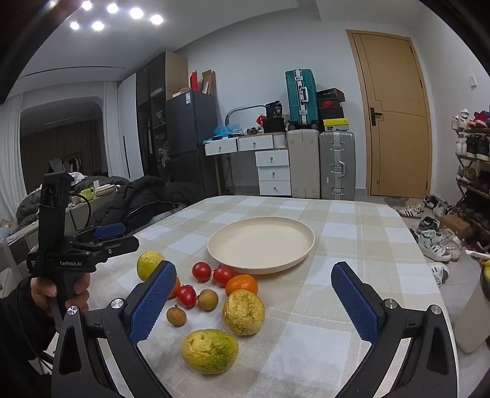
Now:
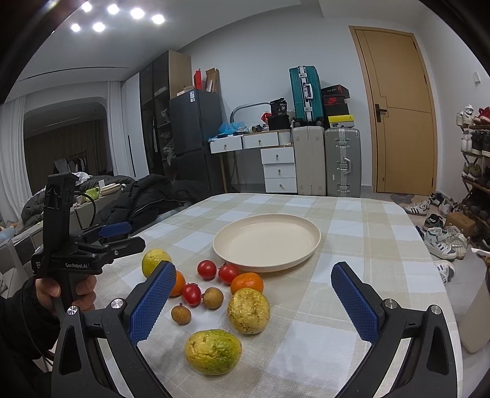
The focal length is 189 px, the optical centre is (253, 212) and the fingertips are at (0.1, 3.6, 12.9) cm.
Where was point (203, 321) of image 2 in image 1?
[199, 323]
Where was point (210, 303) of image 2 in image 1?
[205, 305]
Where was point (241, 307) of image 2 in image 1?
[236, 308]
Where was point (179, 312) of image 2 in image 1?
[174, 313]
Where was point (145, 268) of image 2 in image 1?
[140, 269]
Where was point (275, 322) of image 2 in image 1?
[270, 323]
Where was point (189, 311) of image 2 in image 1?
[184, 312]
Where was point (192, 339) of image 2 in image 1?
[190, 337]
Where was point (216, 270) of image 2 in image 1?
[211, 272]
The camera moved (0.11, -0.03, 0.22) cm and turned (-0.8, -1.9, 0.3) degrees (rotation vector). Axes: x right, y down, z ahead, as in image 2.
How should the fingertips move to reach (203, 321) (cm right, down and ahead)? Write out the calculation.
Same point in image 1: (199, 323)
Lens distortion: too large to triangulate
Depth by eye ≈ 19.6 cm
Right of the camera ≈ -6.1 cm
Down from the camera ≈ 13.3 cm
From the fingertips = (right, down, depth) - fingertips = (-6.1, 13.3, 19.6) - (0.1, 3.6, 12.9) = (-6.2, 9.7, 6.7) cm
Between the fingers? no
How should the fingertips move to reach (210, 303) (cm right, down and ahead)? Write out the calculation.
Same point in image 1: (205, 305)
Lens distortion: too large to triangulate
Depth by eye ≈ 20.9 cm
Right of the camera ≈ -5.4 cm
Down from the camera ≈ 11.3 cm
From the fingertips = (right, down, depth) - fingertips = (-5.4, 11.3, 20.9) - (0.1, 3.6, 12.9) = (-5.5, 7.7, 8.0) cm
Between the fingers? no
